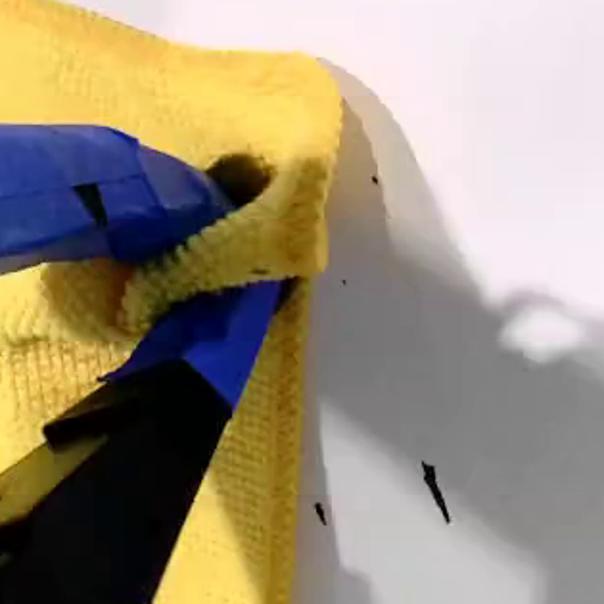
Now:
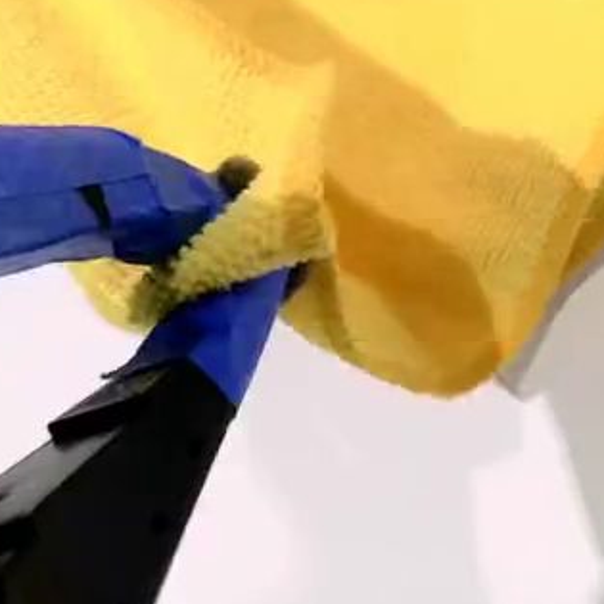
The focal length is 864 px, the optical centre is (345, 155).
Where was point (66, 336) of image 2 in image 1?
out of view
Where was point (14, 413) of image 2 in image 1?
out of view
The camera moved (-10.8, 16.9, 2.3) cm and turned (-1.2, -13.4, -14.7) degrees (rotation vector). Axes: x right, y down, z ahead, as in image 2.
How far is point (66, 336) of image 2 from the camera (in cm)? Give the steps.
In image 1: out of view, so can't triangulate
Depth by eye: about 33.5 cm
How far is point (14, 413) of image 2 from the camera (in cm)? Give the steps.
In image 1: out of view, so can't triangulate
Depth by eye: about 37.0 cm
